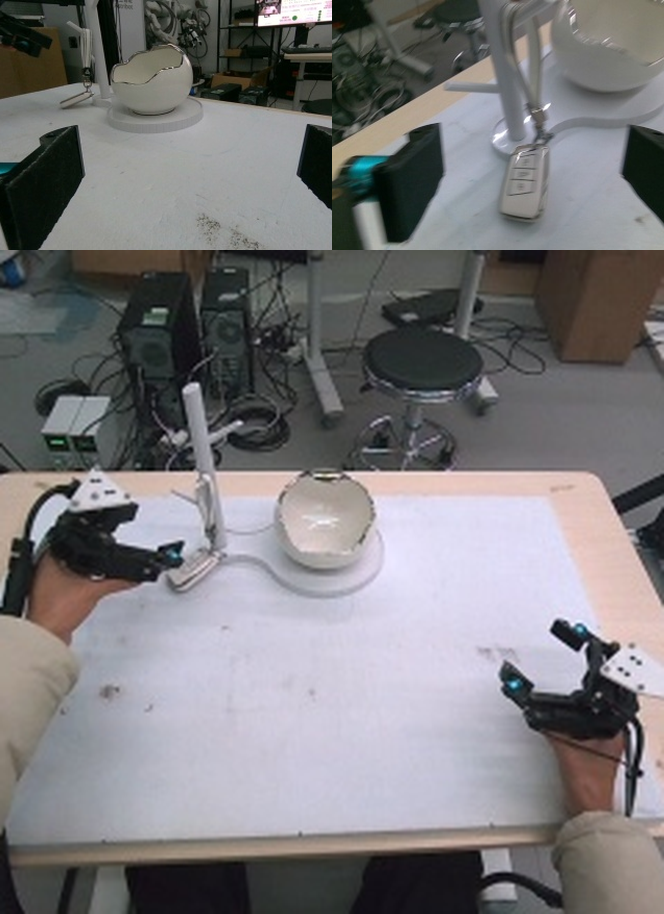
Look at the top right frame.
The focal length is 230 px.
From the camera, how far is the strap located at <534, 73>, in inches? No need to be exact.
6 in.
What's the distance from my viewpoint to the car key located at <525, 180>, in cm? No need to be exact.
21 cm.
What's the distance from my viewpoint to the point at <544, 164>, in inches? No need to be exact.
8 in.
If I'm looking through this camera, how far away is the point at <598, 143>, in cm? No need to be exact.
24 cm.
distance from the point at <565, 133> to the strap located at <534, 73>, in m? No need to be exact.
0.11 m.
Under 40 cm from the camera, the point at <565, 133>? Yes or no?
Yes.
